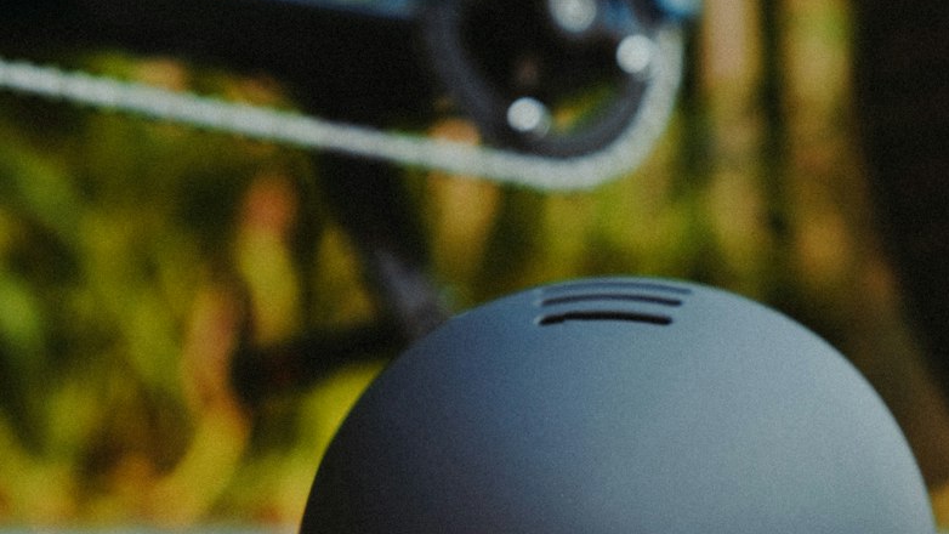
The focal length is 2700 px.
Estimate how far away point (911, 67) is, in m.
1.328
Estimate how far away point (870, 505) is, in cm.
89.5
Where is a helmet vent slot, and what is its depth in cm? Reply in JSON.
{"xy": [612, 301], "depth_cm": 91.5}
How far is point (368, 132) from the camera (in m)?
1.305
